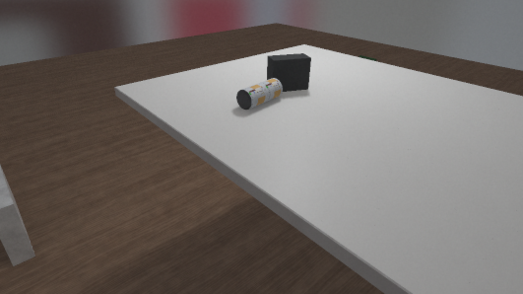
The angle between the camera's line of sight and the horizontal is 30°.
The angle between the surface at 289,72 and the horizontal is 90°.
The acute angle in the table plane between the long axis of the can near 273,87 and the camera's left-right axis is 49°.
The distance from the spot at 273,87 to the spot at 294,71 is 4.3 inches.
